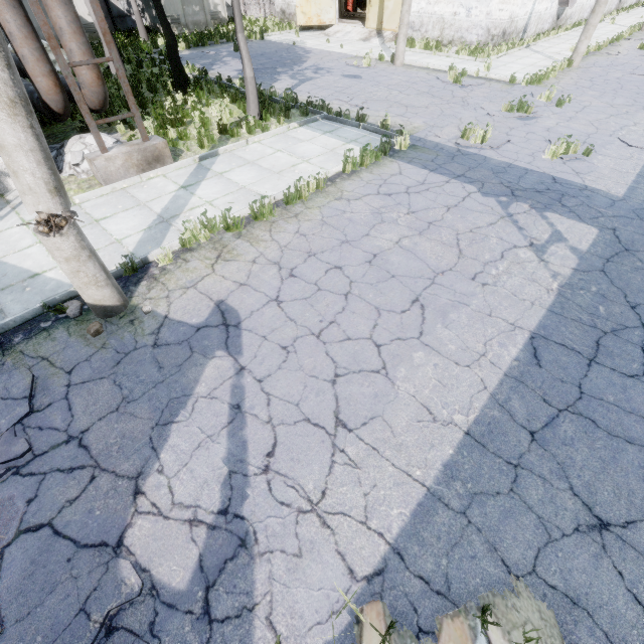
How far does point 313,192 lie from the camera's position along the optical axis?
7367 mm

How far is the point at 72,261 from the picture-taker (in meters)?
4.03

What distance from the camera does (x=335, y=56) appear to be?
17.7m

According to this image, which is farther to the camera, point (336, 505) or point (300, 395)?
point (300, 395)

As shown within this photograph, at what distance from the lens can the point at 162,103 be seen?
438 inches

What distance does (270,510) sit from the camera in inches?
122

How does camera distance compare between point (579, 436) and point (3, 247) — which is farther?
point (3, 247)

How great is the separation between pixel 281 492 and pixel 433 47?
2516 centimetres

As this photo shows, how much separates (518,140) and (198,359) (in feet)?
35.4

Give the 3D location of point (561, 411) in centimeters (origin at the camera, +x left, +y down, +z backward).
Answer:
(-283, 105, -379)

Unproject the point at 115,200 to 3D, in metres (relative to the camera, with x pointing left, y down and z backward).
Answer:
(4.58, -2.69, -7.13)

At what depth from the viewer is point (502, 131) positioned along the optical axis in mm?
9992

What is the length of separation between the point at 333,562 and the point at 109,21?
34191 mm

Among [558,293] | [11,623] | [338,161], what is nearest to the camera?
[11,623]

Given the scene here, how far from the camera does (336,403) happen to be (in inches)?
152

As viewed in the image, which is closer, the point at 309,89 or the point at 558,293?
the point at 558,293

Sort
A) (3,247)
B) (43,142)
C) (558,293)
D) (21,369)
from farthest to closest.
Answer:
(3,247) → (558,293) → (21,369) → (43,142)

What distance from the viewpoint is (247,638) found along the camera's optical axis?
2.53 m

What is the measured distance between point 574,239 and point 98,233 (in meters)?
9.14

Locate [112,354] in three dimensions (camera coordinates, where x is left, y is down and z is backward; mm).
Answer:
(2830, 441, -4344)

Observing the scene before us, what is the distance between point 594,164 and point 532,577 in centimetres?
991

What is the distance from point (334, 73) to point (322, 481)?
58.2ft

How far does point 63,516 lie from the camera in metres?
3.08
